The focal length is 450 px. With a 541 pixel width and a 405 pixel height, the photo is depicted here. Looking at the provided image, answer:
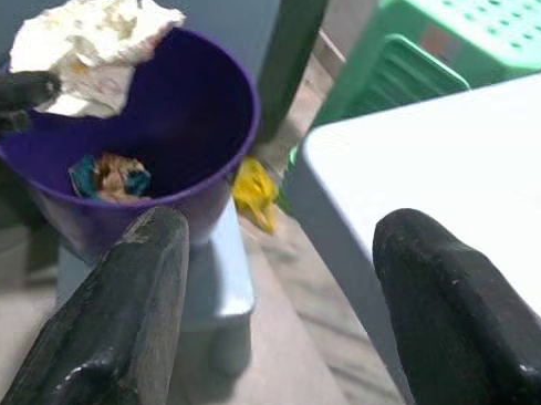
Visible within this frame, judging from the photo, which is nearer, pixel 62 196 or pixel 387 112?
pixel 387 112

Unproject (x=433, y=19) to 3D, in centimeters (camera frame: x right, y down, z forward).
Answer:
(23.7, -26.9, 66.3)

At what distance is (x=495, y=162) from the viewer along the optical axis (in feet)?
0.883

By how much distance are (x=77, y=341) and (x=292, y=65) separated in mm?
944

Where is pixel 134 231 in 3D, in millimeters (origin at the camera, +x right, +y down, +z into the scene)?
(-25, 5, 80)

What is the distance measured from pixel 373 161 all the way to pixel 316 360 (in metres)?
0.784

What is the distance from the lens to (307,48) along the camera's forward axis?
0.942 m

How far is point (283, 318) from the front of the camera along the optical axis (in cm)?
97.8

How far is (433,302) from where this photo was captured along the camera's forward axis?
0.074 meters

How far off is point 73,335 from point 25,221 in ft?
3.257

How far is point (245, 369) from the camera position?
90.7 centimetres

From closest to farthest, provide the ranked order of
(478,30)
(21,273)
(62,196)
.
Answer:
(62,196), (478,30), (21,273)

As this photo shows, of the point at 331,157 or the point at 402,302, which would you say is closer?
the point at 402,302

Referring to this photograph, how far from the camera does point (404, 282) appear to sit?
0.087 meters

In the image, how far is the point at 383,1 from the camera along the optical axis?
27.83 inches

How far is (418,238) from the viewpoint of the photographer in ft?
0.272

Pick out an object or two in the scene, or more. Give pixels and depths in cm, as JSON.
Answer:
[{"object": "yellow scrap", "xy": [255, 187], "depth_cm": 109.4}]
